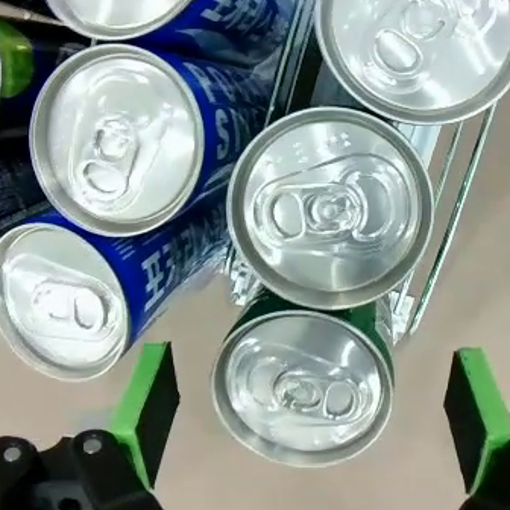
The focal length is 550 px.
From the image, the width of the rearmost green can near (x=302, y=384) is estimated at 5.2 centimeters.
The distance between the lens and the rearmost green can near (x=302, y=384) is 15.0 centimeters.
